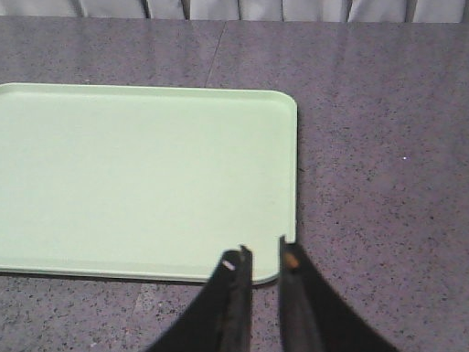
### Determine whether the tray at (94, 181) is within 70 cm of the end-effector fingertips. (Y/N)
Y

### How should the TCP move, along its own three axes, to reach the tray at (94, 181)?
left: 15.6 cm, then down: 10.0 cm, then forward: 29.3 cm

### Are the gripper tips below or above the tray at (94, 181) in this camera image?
below

